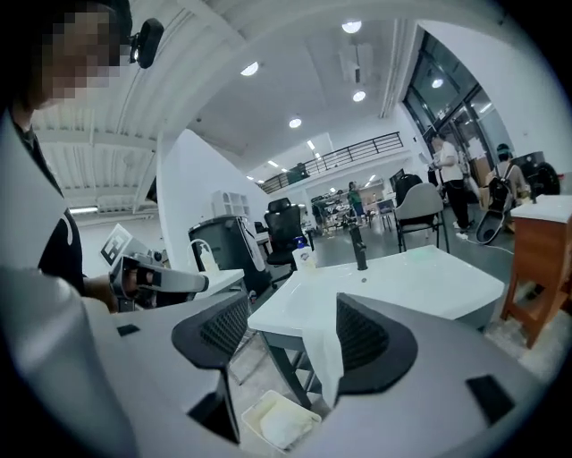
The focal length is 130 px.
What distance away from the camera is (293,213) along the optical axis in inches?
73.09

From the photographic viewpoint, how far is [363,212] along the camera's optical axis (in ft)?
13.253

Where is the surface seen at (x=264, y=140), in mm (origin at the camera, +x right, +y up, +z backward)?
(-1148, 4239, -5785)

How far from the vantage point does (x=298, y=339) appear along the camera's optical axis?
11.78 inches

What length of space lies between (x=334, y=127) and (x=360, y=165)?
2053 mm

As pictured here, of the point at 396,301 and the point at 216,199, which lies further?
the point at 216,199

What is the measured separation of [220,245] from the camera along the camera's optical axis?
4.415ft

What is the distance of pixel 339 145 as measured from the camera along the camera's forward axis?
5.202 meters

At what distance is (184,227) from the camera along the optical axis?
1.379 meters

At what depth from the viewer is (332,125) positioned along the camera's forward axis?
496.9 centimetres

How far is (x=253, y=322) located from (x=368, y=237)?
334.6 centimetres

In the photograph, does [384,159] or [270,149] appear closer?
[384,159]

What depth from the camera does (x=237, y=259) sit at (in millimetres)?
1435

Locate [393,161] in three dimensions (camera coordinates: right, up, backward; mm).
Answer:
(4423, 2839, -4489)

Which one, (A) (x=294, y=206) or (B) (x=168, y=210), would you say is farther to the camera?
(A) (x=294, y=206)

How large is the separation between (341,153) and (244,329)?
6671mm

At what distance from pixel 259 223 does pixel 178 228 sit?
8.993ft

